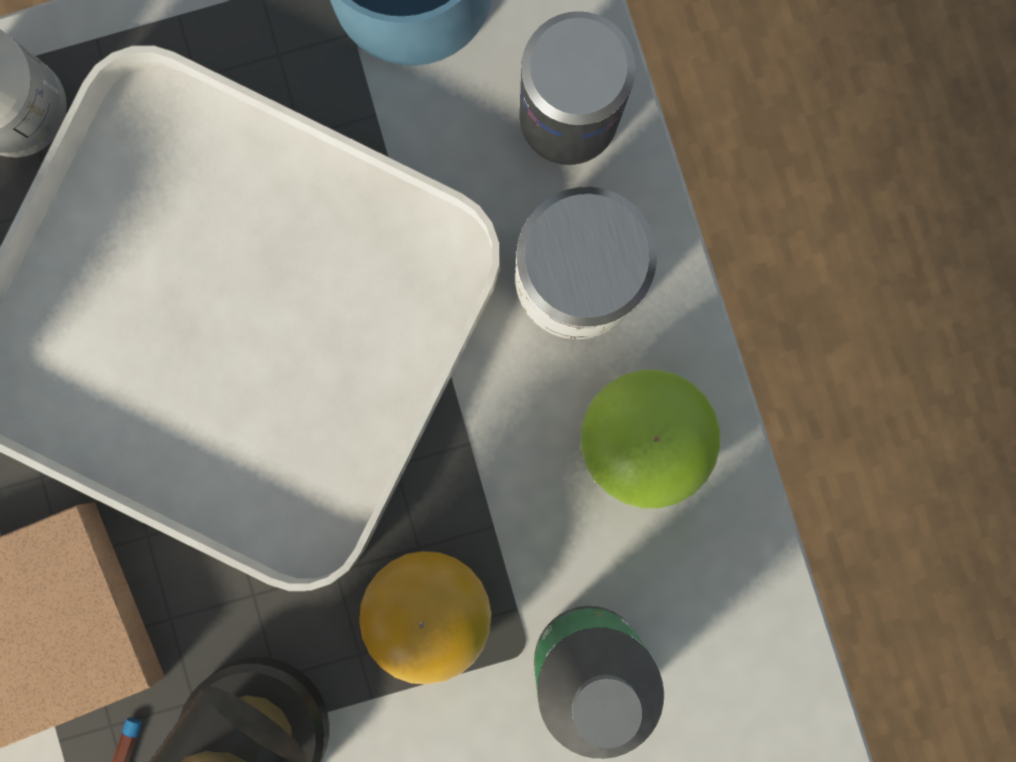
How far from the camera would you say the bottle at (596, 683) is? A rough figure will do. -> approximately 30 inches
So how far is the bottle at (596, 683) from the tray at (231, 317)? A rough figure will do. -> approximately 12 inches
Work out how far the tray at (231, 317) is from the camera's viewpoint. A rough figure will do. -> approximately 37 inches
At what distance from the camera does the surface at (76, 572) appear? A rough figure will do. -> approximately 36 inches
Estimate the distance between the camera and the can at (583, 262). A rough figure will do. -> approximately 33 inches
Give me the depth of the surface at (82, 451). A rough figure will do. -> approximately 37 inches
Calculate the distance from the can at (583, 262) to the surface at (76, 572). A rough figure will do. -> approximately 12 inches
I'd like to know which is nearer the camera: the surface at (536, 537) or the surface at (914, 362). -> the surface at (536, 537)
